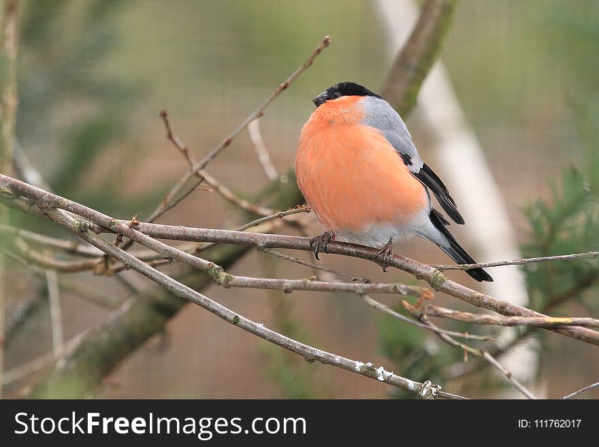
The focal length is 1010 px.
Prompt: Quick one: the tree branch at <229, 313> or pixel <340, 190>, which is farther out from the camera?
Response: pixel <340, 190>

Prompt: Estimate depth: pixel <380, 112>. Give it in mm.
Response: 760

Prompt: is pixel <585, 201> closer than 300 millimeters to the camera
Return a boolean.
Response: false

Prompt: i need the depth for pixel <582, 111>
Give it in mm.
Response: 760

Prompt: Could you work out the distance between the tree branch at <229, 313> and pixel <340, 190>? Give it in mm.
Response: 180

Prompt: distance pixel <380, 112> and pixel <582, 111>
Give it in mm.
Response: 152

